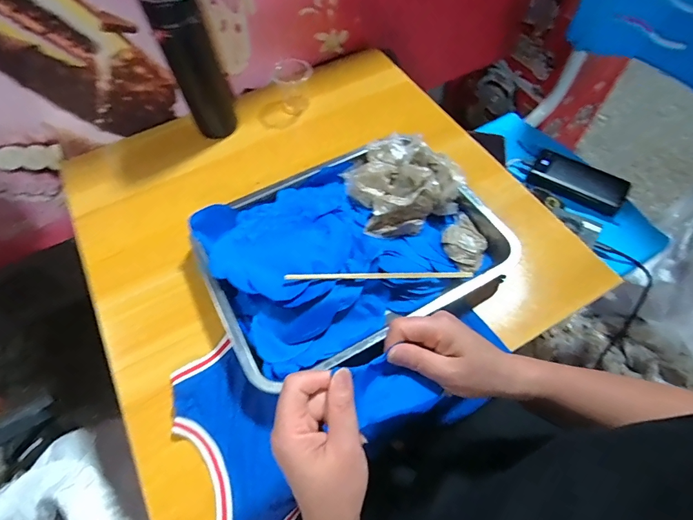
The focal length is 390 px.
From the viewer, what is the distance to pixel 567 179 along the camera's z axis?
764 millimetres

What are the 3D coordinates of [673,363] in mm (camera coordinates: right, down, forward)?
(773, 245, 917)

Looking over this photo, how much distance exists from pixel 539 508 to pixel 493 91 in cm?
142.6

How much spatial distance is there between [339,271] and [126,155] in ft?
1.660

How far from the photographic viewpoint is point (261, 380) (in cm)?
39.8

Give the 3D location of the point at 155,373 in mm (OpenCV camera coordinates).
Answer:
(-224, 132, 454)

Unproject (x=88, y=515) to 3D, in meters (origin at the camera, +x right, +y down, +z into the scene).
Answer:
(-0.340, 0.337, 0.512)

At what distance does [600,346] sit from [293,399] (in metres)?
0.924

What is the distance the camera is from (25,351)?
1.034 meters

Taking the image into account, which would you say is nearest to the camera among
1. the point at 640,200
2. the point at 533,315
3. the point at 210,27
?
the point at 533,315

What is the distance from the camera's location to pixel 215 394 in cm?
43.7

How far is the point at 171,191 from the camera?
1.925 ft

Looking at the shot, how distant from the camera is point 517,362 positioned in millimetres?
338

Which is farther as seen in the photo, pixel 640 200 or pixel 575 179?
pixel 640 200

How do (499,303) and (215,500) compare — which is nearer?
(215,500)

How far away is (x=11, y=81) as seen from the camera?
556mm

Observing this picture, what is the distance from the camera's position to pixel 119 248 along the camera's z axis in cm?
54.2

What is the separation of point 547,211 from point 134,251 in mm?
605

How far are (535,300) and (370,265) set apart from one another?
229mm

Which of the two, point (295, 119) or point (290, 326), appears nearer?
point (290, 326)

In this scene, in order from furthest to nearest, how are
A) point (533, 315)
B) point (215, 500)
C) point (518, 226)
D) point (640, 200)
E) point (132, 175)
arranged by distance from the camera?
1. point (640, 200)
2. point (132, 175)
3. point (518, 226)
4. point (533, 315)
5. point (215, 500)

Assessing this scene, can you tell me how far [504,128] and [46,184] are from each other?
90.7cm

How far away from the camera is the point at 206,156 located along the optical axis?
24.24 inches
